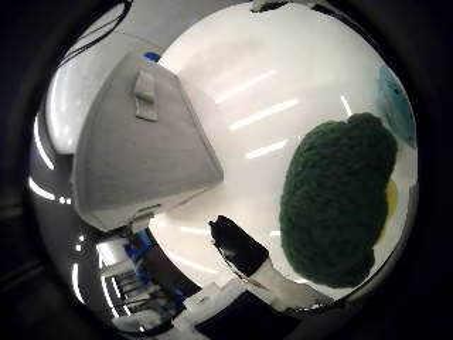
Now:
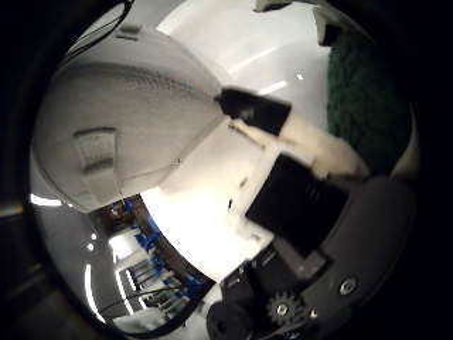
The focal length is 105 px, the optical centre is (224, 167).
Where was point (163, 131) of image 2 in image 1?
[182, 197]
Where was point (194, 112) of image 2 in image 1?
[201, 189]
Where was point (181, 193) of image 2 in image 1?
[185, 222]
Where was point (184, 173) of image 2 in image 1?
[188, 209]
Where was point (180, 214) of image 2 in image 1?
[182, 236]
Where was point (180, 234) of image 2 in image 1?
[179, 251]
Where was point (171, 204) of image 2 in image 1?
[175, 228]
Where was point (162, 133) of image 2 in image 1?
[181, 198]
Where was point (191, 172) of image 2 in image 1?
[194, 209]
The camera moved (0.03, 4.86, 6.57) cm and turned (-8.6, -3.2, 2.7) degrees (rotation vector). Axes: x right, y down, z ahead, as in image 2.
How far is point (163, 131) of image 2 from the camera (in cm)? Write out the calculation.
Match in image 1: (182, 197)
Lens distortion: too large to triangulate
Depth ≈ 6.9 cm
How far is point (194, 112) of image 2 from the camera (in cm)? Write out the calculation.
Match in image 1: (201, 189)
Lens distortion: too large to triangulate
Depth ≈ 7.0 cm
